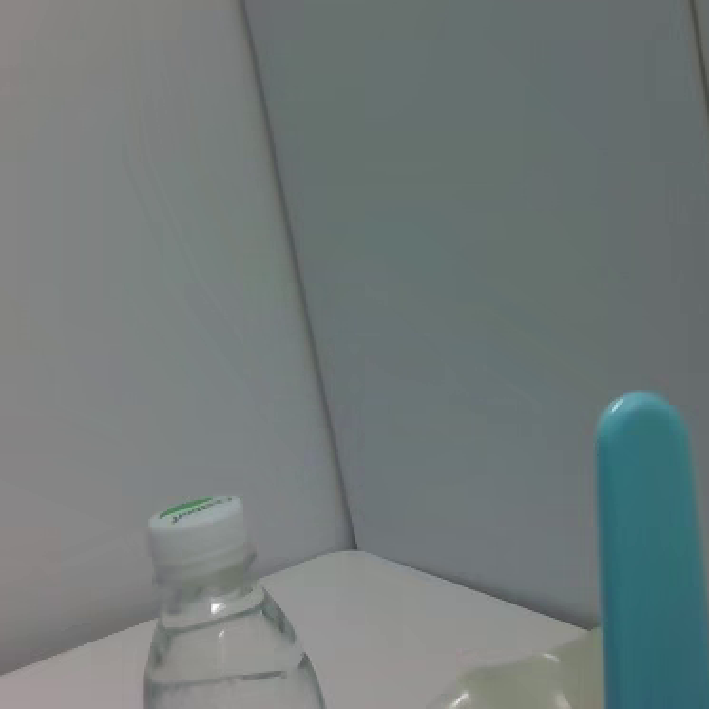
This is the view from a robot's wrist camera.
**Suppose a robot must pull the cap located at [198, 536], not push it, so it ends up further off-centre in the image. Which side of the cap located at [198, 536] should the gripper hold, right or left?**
Left.

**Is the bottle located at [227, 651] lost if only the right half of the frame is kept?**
Yes.

